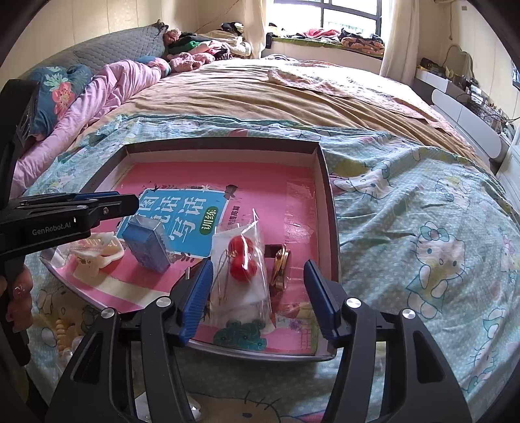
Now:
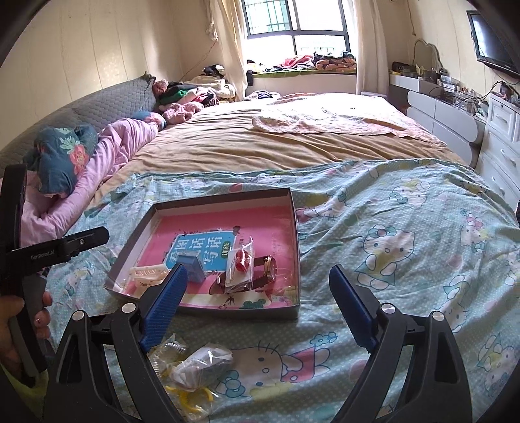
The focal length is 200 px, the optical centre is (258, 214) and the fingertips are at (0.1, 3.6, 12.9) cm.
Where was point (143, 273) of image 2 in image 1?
[84, 243]
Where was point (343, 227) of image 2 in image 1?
[391, 215]
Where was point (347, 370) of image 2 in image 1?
out of view
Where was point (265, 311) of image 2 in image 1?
[272, 362]
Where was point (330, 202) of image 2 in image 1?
[371, 176]
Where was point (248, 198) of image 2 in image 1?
[254, 148]
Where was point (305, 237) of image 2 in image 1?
[337, 220]
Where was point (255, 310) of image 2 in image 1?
[257, 359]
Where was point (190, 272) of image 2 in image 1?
[144, 255]
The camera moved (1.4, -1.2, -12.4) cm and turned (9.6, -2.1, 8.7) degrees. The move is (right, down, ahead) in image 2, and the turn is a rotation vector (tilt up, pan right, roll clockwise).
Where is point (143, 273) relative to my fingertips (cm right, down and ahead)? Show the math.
Same point in image 1: (84, 243)
Lens distortion: too large to triangulate
Estimated depth ≈ 26.7 cm
Right of the camera ≈ -18.1 cm
Down from the camera ≈ 9.3 cm
From the fingertips = (right, down, depth) − fingertips = (-18.1, 9.3, 26.7) − (0.1, 3.6, 12.9) = (-18.2, 5.7, 13.8) cm
Is that point where the fingertips would close? no
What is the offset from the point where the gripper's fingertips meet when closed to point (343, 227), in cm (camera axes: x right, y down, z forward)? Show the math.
Same point in image 1: (391, 215)
Lens distortion: too large to triangulate
Estimated depth ≈ 29.5 cm
Right of the camera ≈ 13.4 cm
Down from the camera ≈ 2.1 cm
From the fingertips = (right, down, depth) − fingertips = (13.4, 2.1, 29.5) − (0.1, 3.6, 12.9) = (13.3, -1.5, 16.6) cm
Is that point where the fingertips would close? no
